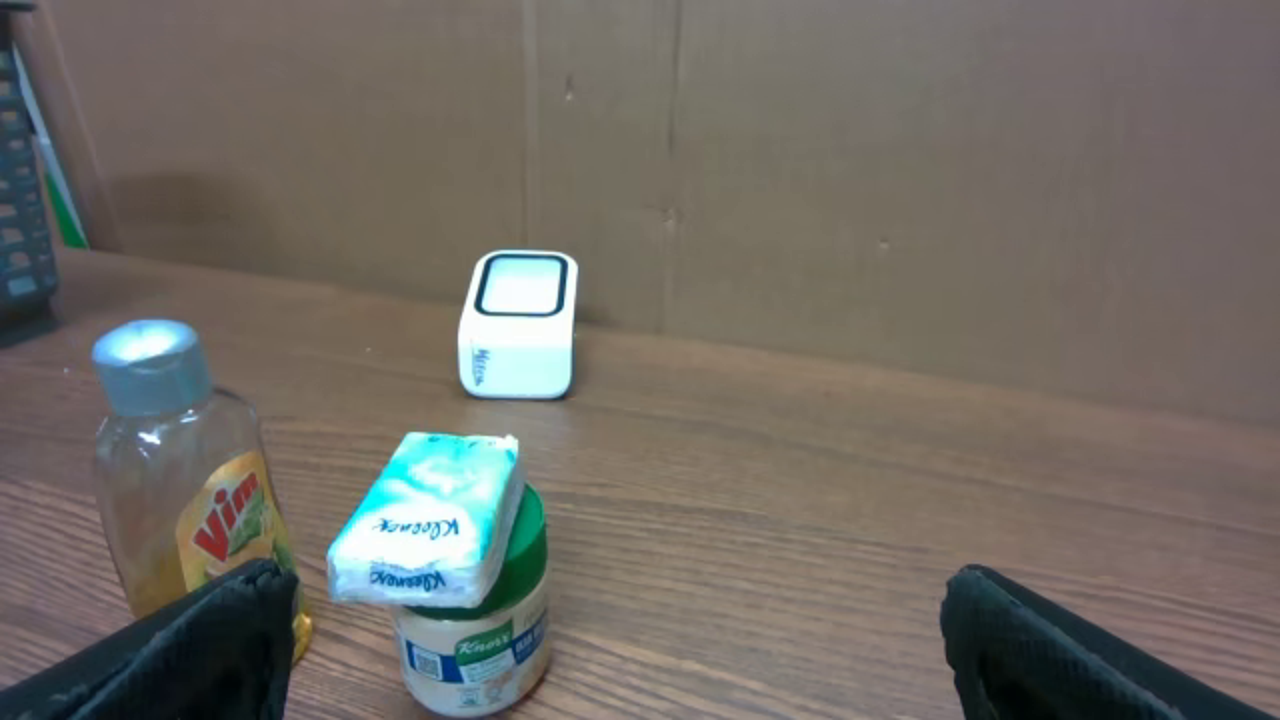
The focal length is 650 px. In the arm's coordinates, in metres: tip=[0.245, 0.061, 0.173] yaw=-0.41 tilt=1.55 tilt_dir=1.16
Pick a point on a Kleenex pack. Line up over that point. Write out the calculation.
Kleenex pack: pixel (425, 523)
Spot straight below the gripper: below the image
Gap right in the image: about -0.068 m
Gap up in the image: about 0.101 m
Image right, in the arm's axes = (cos(yaw), sin(yaw)) = (cos(-0.41), sin(-0.41)) = (0.917, -0.399)
Image up, in the arm's axes = (-sin(yaw), cos(yaw)) = (0.399, 0.917)
Move = gap right * image right + gap up * image up = -0.068 * (0.917, -0.399) + 0.101 * (0.399, 0.917) = (-0.022, 0.120) m
Goal = tip + move = (0.245, 0.061) + (-0.022, 0.120) = (0.223, 0.181) m
Distance to move = sqrt((-0.022)^2 + 0.120^2) = 0.122 m
Lined up before the move (within 0.02 m)? 0.122 >= 0.02, so no
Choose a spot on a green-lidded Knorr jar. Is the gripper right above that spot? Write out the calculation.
Green-lidded Knorr jar: pixel (475, 645)
Spot straight below the gripper: below the image
Gap right in the image: about -0.057 m
Gap up in the image: about 0.105 m
Image right, in the arm's axes = (cos(yaw), sin(yaw)) = (cos(-0.41), sin(-0.41)) = (0.917, -0.399)
Image up, in the arm's axes = (-sin(yaw), cos(yaw)) = (0.399, 0.917)
Move = gap right * image right + gap up * image up = -0.057 * (0.917, -0.399) + 0.105 * (0.399, 0.917) = (-0.010, 0.119) m
Goal = tip + move = (0.245, 0.061) + (-0.010, 0.119) = (0.235, 0.180) m
Distance to move = sqrt((-0.010)^2 + 0.119^2) = 0.119 m
Lined up (within 0.02 m)? 0.119 >= 0.02, so no
